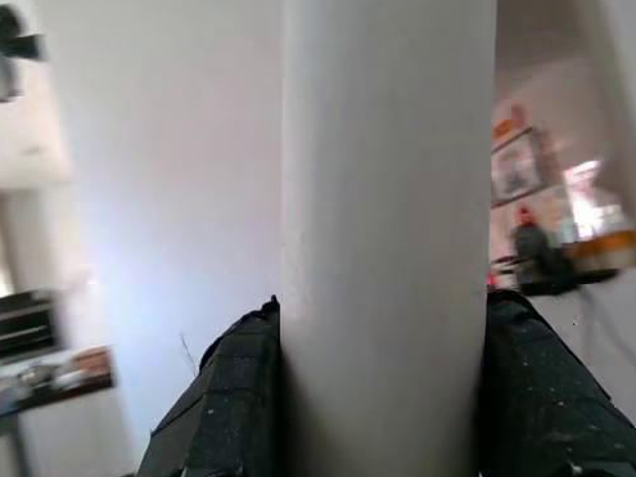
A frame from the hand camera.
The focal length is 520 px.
please estimate depth for pixel <411, 314> 70 millimeters
How far does pixel <398, 377> lie from the point of view of this shot? 70 millimeters
how about pixel <474, 88>, is it farther than 100 millimeters from the camera
(Y/N) N
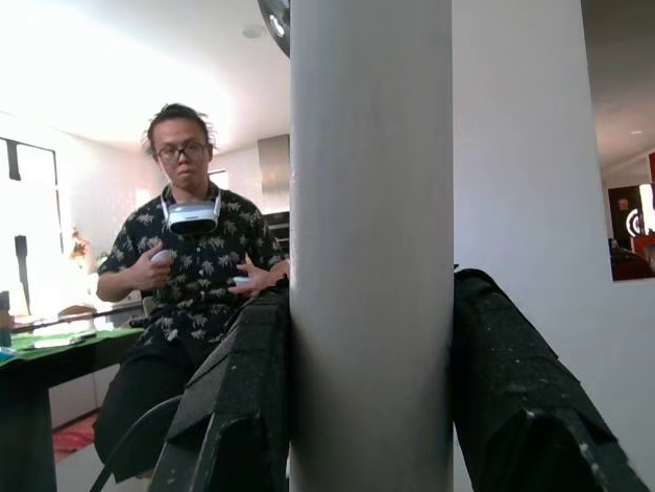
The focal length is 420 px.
please estimate depth for pixel <401, 390> 73 millimeters
How far does pixel <329, 250> lie from the point of view of this shot? 72 millimeters
how about pixel <215, 227>, is it farther than 2000 millimeters from the camera
(Y/N) N
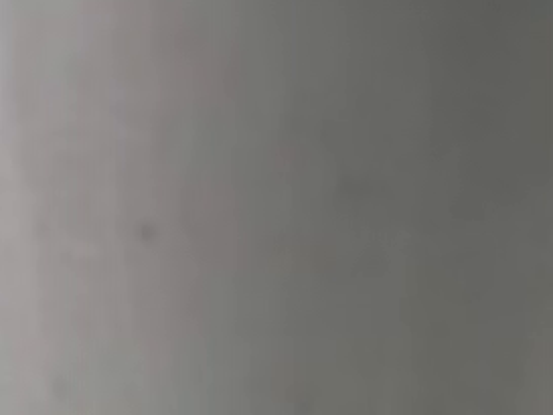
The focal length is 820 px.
please estimate depth for pixel <173, 13> 44 millimeters
How far does pixel <138, 86> lie from the point of view of this shot? 45 millimeters
how about pixel <379, 379>, is it farther than 70 millimeters from the camera
(Y/N) N
